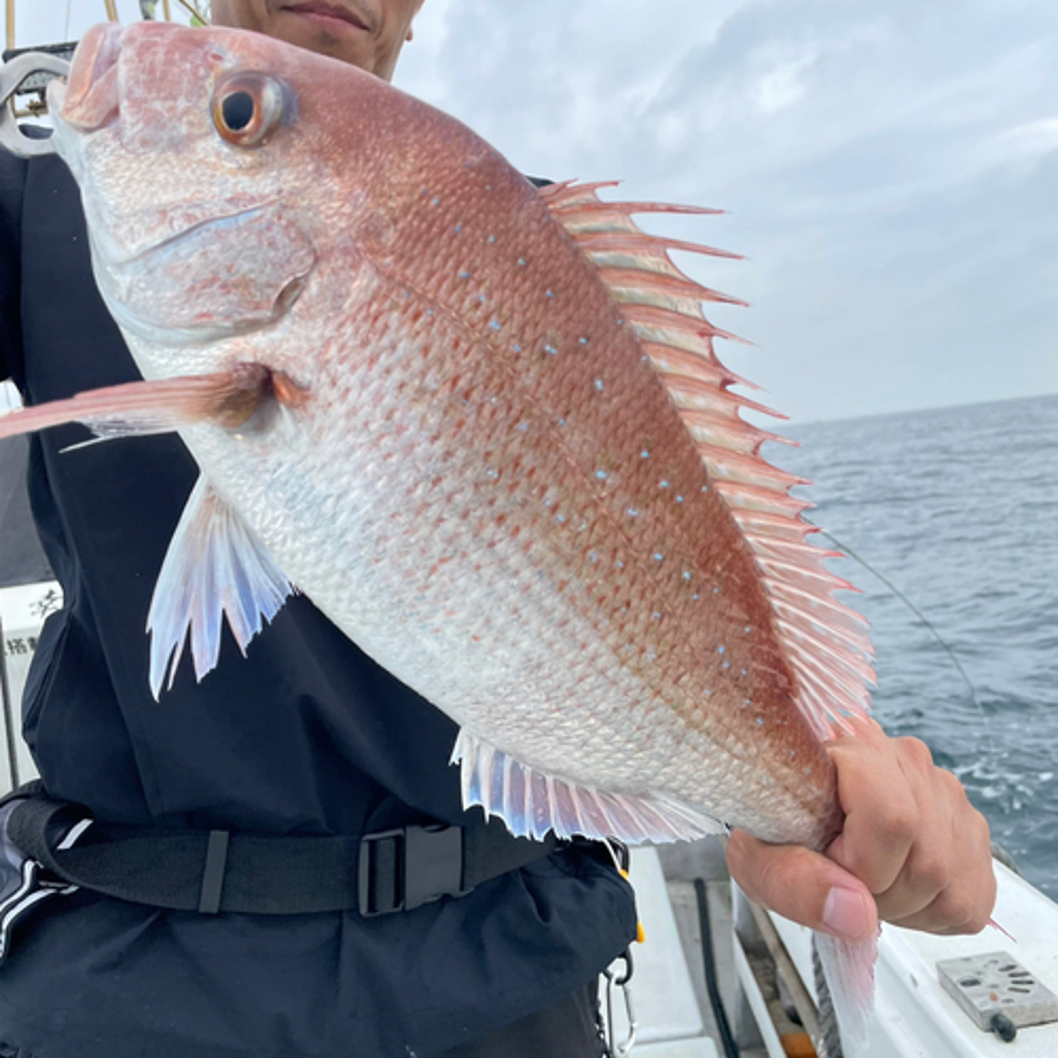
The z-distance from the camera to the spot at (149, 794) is 25.5 inches.
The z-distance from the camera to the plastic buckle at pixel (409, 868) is 26.1 inches.
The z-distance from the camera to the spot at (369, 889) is 25.9 inches.
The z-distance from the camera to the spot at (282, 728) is 25.9 inches.
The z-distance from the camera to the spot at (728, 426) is 24.2 inches.
